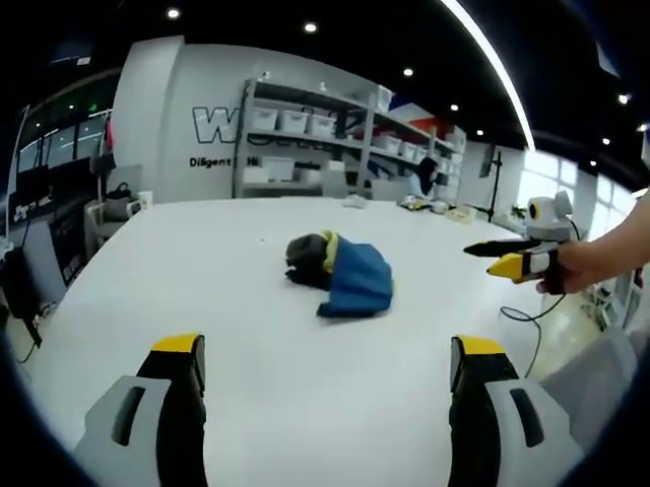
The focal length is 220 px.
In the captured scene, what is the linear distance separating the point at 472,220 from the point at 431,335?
149.4 centimetres

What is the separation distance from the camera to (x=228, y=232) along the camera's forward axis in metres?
0.552

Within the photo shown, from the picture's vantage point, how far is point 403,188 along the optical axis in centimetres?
169.2

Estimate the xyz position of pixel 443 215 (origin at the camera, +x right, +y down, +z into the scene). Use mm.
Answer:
(813, -195, 1379)

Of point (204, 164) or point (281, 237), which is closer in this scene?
point (281, 237)

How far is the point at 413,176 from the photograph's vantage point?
2126 mm

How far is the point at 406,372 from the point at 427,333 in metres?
0.090

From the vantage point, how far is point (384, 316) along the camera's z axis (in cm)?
31.2

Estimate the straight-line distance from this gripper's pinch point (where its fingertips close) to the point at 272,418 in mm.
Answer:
119

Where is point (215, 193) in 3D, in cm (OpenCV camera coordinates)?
(-140.2, -61.4, 235.5)

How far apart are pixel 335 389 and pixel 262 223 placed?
57.0cm

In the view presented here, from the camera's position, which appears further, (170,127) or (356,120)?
(356,120)

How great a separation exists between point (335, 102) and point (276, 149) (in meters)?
0.983

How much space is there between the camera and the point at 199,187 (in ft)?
7.274

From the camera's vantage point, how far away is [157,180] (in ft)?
5.831

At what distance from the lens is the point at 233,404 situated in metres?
0.145

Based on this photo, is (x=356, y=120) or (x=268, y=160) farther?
(x=356, y=120)

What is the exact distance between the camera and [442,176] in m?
4.302

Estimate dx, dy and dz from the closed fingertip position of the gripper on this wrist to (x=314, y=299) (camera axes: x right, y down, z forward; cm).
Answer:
(-2.1, 4.0, 20.9)

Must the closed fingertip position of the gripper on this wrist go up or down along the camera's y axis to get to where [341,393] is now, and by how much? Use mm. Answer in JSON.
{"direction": "down", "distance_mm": 102}

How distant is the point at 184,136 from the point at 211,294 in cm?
256.7

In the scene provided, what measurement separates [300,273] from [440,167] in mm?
4345

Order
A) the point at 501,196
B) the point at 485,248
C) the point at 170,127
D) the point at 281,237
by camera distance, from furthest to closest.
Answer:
the point at 501,196, the point at 170,127, the point at 281,237, the point at 485,248

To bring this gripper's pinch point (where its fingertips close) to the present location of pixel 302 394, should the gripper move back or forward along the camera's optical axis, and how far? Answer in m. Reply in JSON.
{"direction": "forward", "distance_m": 0.049}

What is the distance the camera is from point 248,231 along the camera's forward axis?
581 mm

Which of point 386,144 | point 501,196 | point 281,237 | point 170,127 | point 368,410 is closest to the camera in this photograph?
point 368,410

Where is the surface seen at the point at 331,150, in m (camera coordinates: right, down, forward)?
(0.034, -1.370, 2.999)
